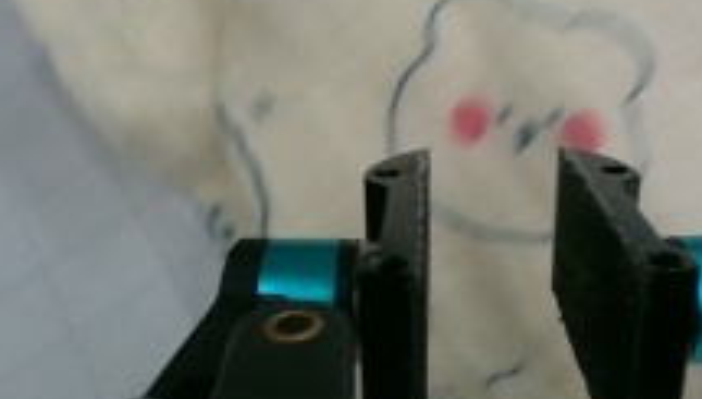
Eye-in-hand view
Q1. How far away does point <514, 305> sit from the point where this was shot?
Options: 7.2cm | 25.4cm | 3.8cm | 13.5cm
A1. 13.5cm

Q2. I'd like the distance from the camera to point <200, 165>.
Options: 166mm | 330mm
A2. 166mm

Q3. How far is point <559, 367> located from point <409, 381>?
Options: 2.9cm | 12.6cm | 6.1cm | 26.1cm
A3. 6.1cm

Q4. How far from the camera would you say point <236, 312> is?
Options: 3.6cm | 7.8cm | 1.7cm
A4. 7.8cm

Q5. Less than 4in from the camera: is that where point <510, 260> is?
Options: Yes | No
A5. No

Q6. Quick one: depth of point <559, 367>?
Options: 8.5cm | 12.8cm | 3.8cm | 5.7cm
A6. 12.8cm

